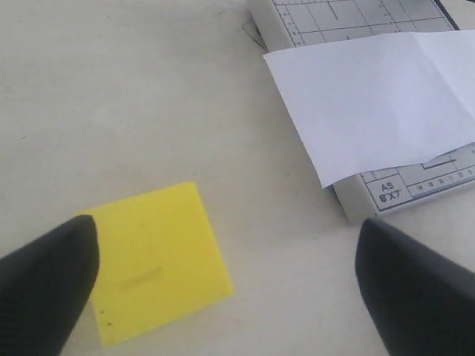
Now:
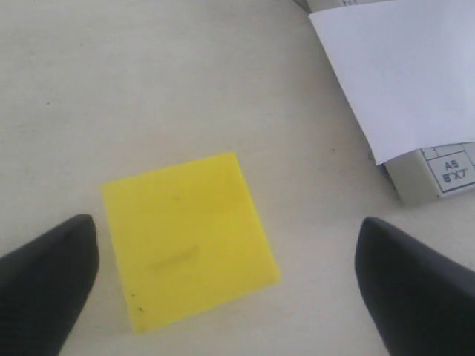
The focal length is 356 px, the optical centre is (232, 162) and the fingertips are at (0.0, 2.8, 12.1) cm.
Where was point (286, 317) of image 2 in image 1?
[240, 327]
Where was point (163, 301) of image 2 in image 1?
[129, 316]
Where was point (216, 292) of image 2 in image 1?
[175, 306]
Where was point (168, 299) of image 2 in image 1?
[134, 314]
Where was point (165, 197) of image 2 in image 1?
[131, 224]
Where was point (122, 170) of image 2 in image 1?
[92, 198]
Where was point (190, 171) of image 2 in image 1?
[153, 200]
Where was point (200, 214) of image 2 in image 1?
[163, 238]
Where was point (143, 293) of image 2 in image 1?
[111, 309]
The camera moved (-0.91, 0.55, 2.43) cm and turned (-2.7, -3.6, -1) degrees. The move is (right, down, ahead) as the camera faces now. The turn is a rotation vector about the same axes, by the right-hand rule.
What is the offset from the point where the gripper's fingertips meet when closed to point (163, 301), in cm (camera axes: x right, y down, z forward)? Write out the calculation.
In image 1: (129, 316)
Lens distortion: small, but the point shifts too little to triangulate reliably
Depth ~ 13.4 cm
Right of the camera = (x - centre x) * depth / focal length = (163 - 232) * 13.4 / 356 = -2.6 cm
Down from the camera = (y - centre y) * depth / focal length = (301 - 162) * 13.4 / 356 = 5.2 cm
From the fingertips = (right, down, depth) - fingertips = (-2.6, 5.2, 13.4) - (0.0, 2.8, 12.1) = (-2.6, 2.4, 1.3) cm
Would closing now pinch that exact spot? no
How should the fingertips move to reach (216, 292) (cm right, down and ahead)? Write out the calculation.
In image 1: (175, 306)
Lens distortion: small, but the point shifts too little to triangulate reliably
Depth ~ 13.8 cm
Right of the camera = (x - centre x) * depth / focal length = (216 - 232) * 13.8 / 356 = -0.6 cm
Down from the camera = (y - centre y) * depth / focal length = (292 - 162) * 13.8 / 356 = 5.0 cm
From the fingertips = (right, down, depth) - fingertips = (-0.6, 5.0, 13.8) - (0.0, 2.8, 12.1) = (-0.6, 2.2, 1.7) cm
Would closing now pinch that exact spot? no
